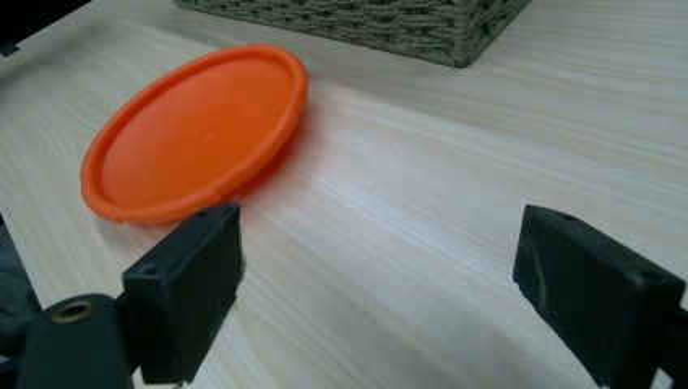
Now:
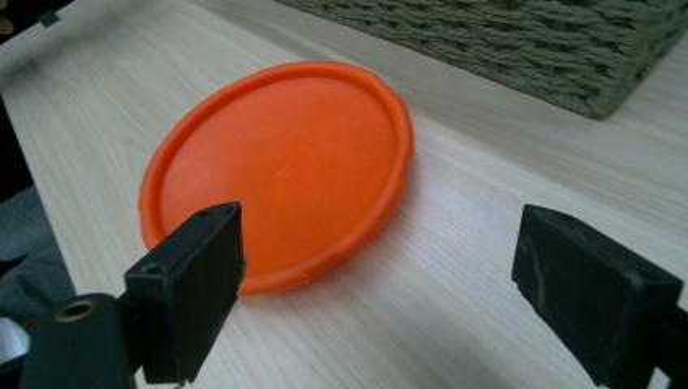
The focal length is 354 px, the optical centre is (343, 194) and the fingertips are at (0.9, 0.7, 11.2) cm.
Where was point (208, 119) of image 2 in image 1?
[146, 105]
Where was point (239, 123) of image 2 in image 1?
[173, 105]
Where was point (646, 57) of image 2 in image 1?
[483, 13]
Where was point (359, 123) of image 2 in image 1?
[270, 89]
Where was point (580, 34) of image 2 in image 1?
out of view
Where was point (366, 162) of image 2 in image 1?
[275, 117]
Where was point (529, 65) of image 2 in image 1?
[405, 31]
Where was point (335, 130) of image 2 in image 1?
[252, 98]
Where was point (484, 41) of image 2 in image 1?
[370, 17]
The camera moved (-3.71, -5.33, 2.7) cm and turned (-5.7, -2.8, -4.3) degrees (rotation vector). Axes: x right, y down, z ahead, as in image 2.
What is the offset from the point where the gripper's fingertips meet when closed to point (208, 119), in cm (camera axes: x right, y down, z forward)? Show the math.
Match in image 1: (146, 105)
Lens distortion: small
Corrected for the turn = (146, 105) rotated by (5.7, 2.8, 4.3) degrees = (171, 55)
Parallax in y = 55 - 119 = -64 px
Pixels from centre = 55 - 194 = -139 px
Depth = (focal length * move down - pixels from centre * move ahead) / parallax = (354 * (-5.33) - (-139) * 2.7) / (-64) = (-1886.82 - (-375.3)) / (-64) = -1511.52 / (-64) = 23.6 cm
Right of the camera = (x - centre x) * depth / focal length = (208 - 343) * 23.6 / 354 = -9.0 cm
Down from the camera = (y - centre y) * depth / focal length = (119 - 194) * 23.6 / 354 = -5.0 cm
From the fingertips = (right, down, depth) - fingertips = (-9.0, -5.0, 23.6) - (0.9, 0.7, 11.2) = (-9.9, -5.7, 12.4) cm
Between the fingers? no
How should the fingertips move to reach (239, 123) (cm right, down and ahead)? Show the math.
Match in image 1: (173, 105)
Lens distortion: small
Corrected for the turn = (173, 105) rotated by (5.7, 2.8, 4.3) degrees = (197, 57)
Parallax in y = 57 - 123 = -66 px
Pixels from centre = 57 - 194 = -137 px
Depth = (focal length * move down - pixels from centre * move ahead) / parallax = (354 * (-5.33) - (-137) * 2.7) / (-66) = (-1886.82 - (-369.9)) / (-66) = -1516.92 / (-66) = 23.0 cm
Right of the camera = (x - centre x) * depth / focal length = (239 - 343) * 23.0 / 354 = -6.8 cm
Down from the camera = (y - centre y) * depth / focal length = (123 - 194) * 23.0 / 354 = -4.6 cm
From the fingertips = (right, down, depth) - fingertips = (-6.8, -4.6, 23.0) - (0.9, 0.7, 11.2) = (-7.7, -5.3, 11.8) cm
Between the fingers? no
